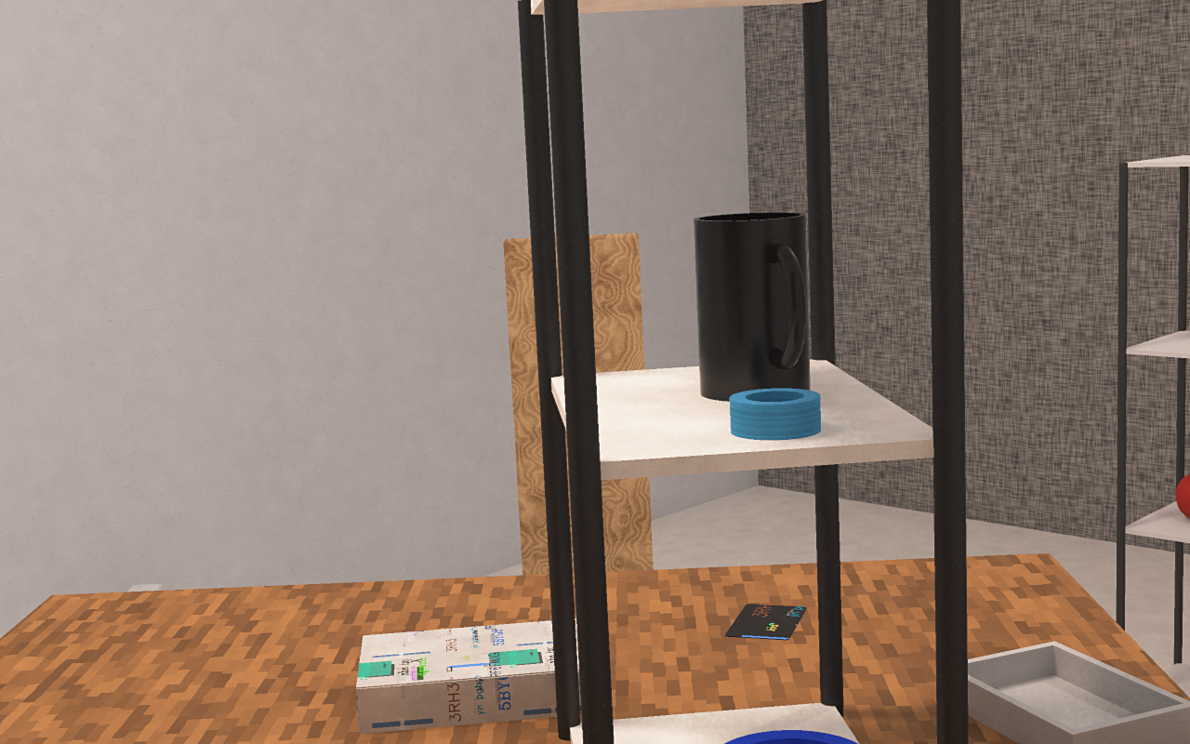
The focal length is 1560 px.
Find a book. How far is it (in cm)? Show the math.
Location: (456, 677)
Edge pixels: (356, 685), (554, 669)
Apparent size = √((554 - 356)² + (685 - 669)²) = 199 px
Actual size ≈ 14.3 cm
Distance = focal length × actual size / apparent size = 1560 × 14.3 / 199 = 112.1 cm
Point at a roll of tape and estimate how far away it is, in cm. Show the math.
Location: (775, 414)
Edge pixels: (730, 416), (820, 412)
Apparent size = √((820 - 730)² + (416 - 412)²) = 90 px
Actual size ≈ 4.8 cm
Distance = focal length × actual size / apparent size = 1560 × 4.8 / 90 = 83.2 cm
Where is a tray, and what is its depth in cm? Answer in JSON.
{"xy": [1071, 699], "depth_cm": 111.5}
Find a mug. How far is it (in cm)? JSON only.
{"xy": [751, 302], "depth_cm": 92.0}
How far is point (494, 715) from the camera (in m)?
1.13
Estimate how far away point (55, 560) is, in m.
3.58
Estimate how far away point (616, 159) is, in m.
4.83
